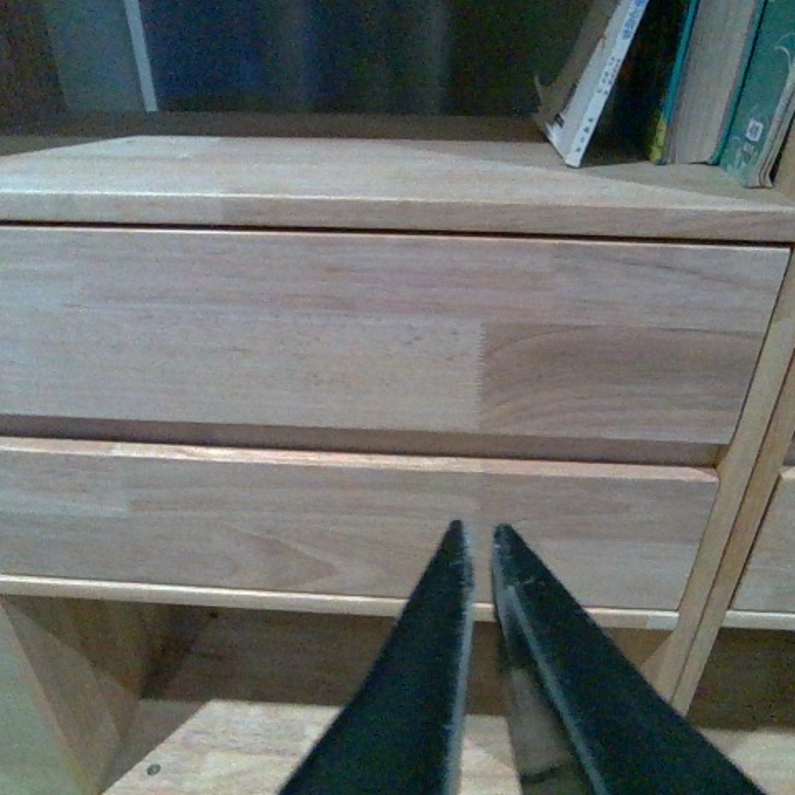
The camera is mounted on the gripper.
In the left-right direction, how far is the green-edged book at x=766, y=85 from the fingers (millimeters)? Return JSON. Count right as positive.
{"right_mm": 195}
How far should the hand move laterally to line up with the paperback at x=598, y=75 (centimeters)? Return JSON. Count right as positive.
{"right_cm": 10.5}
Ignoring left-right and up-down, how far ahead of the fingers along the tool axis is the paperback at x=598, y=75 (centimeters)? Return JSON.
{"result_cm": 38.0}
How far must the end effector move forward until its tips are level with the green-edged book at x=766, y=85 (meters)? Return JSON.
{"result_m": 0.346}
